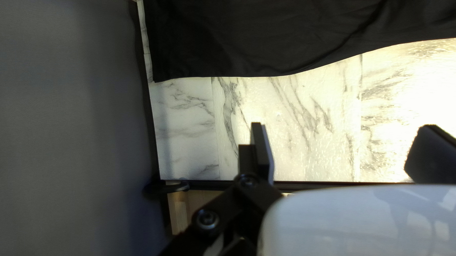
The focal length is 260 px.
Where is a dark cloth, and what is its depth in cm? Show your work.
Pixel: (220, 37)
Edge pixels: (149, 40), (418, 40)
Size in the image = 418 - 149 = 269 px
Real size ≈ 53.8 cm
Distance = focal length × real size / size in the image = 260 × 53.8 / 269 = 52.0 cm
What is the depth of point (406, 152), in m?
0.510
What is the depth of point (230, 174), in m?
0.607
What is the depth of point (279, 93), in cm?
54.2
